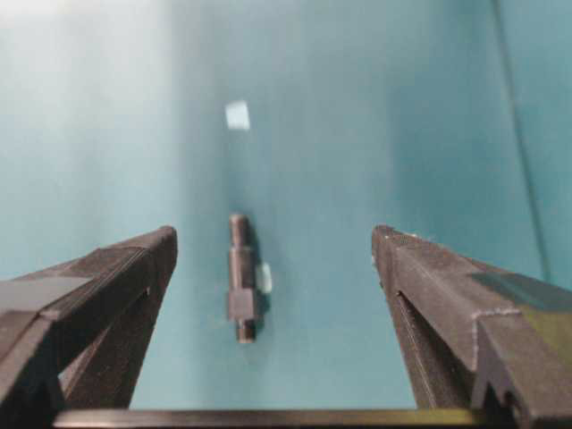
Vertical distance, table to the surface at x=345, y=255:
0 mm
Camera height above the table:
307 mm
